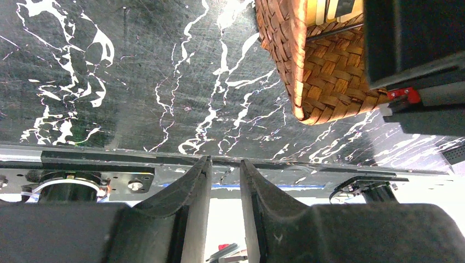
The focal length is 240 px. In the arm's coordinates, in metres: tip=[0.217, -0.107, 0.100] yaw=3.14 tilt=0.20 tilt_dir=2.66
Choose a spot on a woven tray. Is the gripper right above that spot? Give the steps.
Woven tray: pixel (333, 60)
Going straight down, the gripper lands at: (207, 71)
Gap right in the picture ≈ 0.080 m
Gap up in the picture ≈ 0.033 m
Picture right, in the arm's axes = (cos(yaw), sin(yaw)) = (cos(3.14), sin(3.14)) = (-1.000, 0.002)
Picture up, in the arm's axes = (-sin(yaw), cos(yaw)) = (-0.002, -1.000)
Move = gap right × picture right + gap up × picture up = 0.080 × (-1.000, 0.002) + 0.033 × (-0.002, -1.000) = (-0.080, -0.033) m
New position = tip + move = (0.217, -0.107) + (-0.080, -0.033) = (0.137, -0.140) m
Length of the move = √((-0.080)² + (-0.033)²) = 0.087 m
Lined up (within 0.02 m)? 0.087 ≥ 0.02, so no
